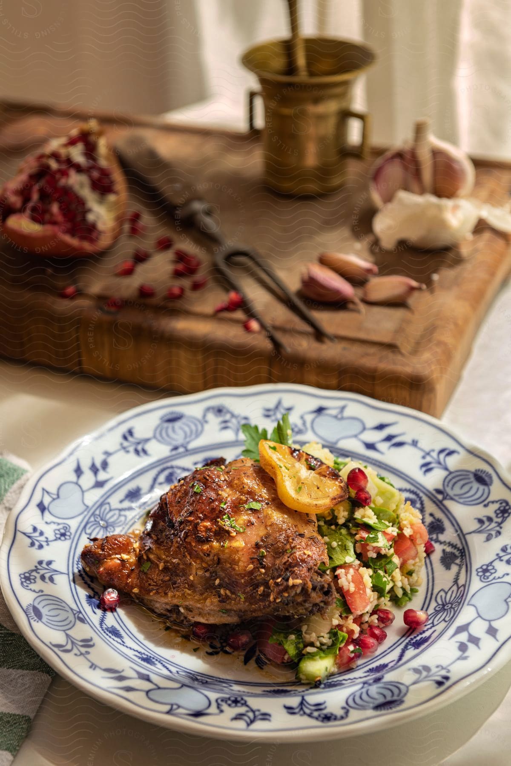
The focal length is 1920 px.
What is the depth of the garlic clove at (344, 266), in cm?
144.0
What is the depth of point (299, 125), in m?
1.551
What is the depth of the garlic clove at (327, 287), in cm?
141.4
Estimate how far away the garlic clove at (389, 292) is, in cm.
141.4
